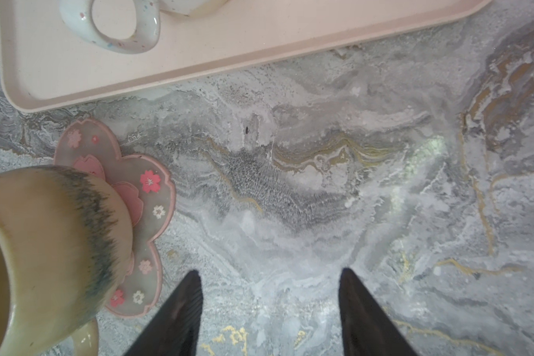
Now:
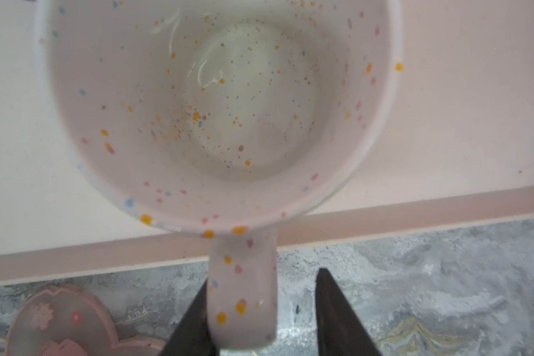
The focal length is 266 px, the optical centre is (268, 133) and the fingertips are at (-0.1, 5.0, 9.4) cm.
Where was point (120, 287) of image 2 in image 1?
[123, 119]
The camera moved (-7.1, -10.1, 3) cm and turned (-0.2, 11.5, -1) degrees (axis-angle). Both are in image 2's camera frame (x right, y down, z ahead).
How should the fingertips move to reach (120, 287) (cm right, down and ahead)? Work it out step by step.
Same point in image 1: (123, 119)
Lens distortion: small
Corrected for the turn = (123, 119) rotated by (0.2, -11.5, 1) degrees = (44, 113)
Disparity in y = 113 - 287 = -174 px
Pixels from centre = 113 - 133 = -20 px
Depth = (focal length × move down - pixels from centre × move ahead) / disparity = (266 × (-10.1) - (-20) × 3) / (-174) = (-2686.6 - (-60)) / (-174) = -2626.6 / (-174) = 15.1 cm
Right of the camera ≈ -8.4 cm
Down from the camera ≈ 8.2 cm
From the fingertips = (right, down, depth) - fingertips = (-8.4, 8.2, 15.1) - (-0.1, 5.0, 9.4) = (-8.3, 3.2, 5.7) cm
Between the fingers? no
